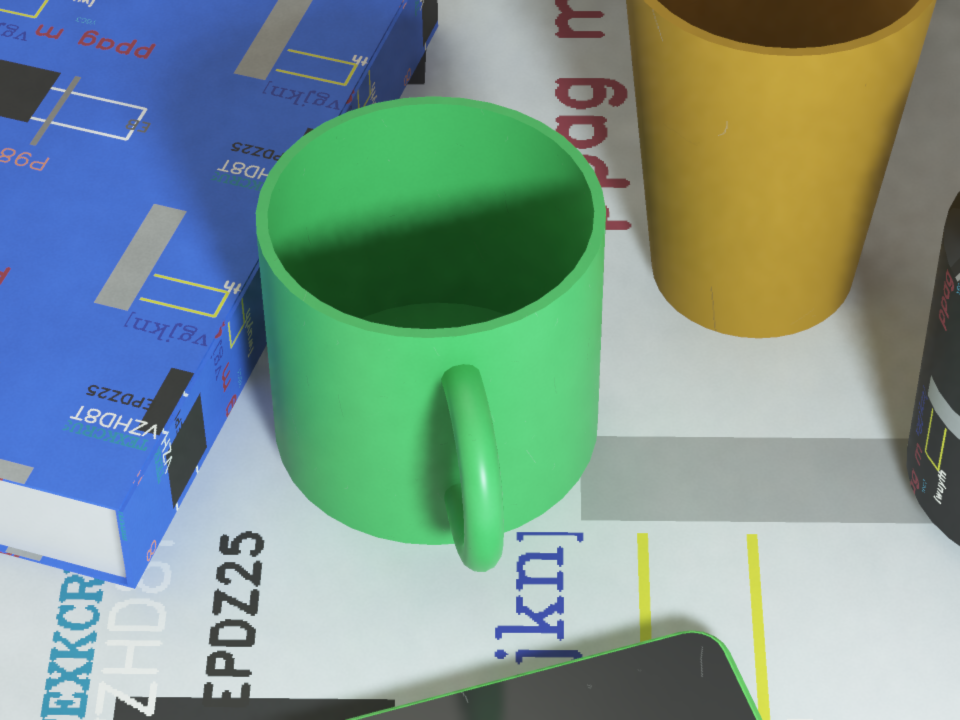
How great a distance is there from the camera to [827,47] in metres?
0.66

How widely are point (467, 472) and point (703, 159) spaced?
119 millimetres

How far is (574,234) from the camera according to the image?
0.70 m

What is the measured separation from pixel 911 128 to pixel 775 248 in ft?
0.37

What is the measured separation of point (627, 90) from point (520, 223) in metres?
0.12

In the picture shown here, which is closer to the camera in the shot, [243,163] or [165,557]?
[165,557]

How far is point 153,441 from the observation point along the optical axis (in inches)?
26.89

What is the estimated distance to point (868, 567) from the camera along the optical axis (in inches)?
27.33

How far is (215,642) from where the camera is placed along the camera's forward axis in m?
0.68

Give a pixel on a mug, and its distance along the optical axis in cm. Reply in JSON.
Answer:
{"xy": [433, 258], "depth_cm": 74.3}

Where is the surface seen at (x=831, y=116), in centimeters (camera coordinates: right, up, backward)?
(9.0, 6.3, -68.0)

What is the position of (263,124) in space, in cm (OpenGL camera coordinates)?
(-6.3, 6.8, -76.7)

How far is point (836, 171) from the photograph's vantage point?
2.294 feet

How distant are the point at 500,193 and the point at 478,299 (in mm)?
44

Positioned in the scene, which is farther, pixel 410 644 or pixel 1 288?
pixel 1 288

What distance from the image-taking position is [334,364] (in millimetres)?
660

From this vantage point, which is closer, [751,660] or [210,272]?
[751,660]

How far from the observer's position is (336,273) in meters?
0.73
